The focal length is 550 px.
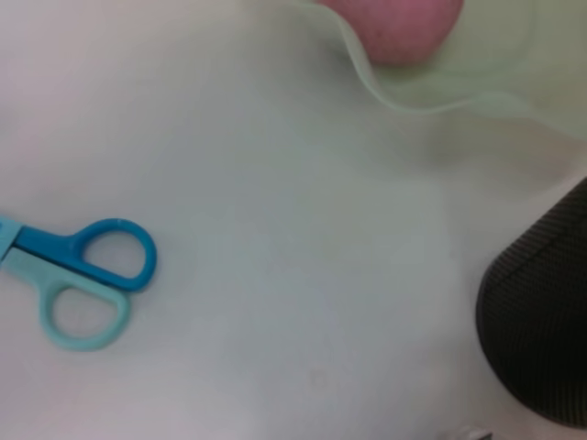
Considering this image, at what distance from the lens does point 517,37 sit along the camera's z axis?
0.934 feet

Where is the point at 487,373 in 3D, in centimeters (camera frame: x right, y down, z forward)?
(7.3, 5.9, 21.6)

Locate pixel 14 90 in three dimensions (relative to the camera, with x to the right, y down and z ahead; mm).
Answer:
(-129, -59, 254)

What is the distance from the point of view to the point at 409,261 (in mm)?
233

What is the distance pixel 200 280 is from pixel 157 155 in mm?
62

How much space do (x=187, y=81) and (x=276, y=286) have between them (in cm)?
10.9

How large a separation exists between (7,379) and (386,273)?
14.9cm

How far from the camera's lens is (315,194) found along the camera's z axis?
24.3cm

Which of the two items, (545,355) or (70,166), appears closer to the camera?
(545,355)

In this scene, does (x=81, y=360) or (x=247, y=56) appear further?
(x=247, y=56)

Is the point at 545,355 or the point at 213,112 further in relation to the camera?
the point at 213,112

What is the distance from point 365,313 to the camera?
222 mm

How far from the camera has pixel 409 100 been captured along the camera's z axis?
0.27 metres

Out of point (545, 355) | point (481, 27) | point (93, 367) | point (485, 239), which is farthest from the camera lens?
point (481, 27)

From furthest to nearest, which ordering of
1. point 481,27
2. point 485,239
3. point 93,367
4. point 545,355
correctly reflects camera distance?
point 481,27 > point 485,239 > point 93,367 > point 545,355

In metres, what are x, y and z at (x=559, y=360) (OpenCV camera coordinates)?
(0.081, 0.043, 0.174)

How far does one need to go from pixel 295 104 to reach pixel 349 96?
0.03 meters

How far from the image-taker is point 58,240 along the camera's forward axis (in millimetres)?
219

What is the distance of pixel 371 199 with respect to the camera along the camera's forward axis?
24.3 centimetres

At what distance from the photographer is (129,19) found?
275 millimetres

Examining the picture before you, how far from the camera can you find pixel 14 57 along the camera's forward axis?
0.856ft

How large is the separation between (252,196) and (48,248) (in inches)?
3.28

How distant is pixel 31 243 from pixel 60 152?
0.04m
